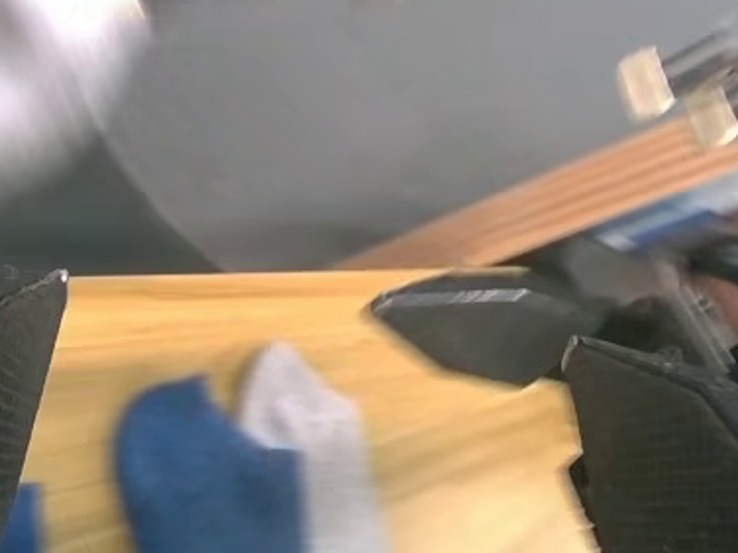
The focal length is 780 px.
**Question:** Checking: how far is the spot at pixel column 583, row 399 from my camera right now?
**Answer:** Around 0.109 metres.

**Question:** What's the camera's distance to the spot at pixel column 281, row 506?
**Answer:** Roughly 0.362 metres from the viewpoint.

**Question:** Is the spot at pixel column 332, row 479 less than 0.2 metres from the camera?
**Answer:** no

**Question:** How much distance separates the camera from the spot at pixel column 242, row 302?
**Answer:** I'd say 0.404 metres.

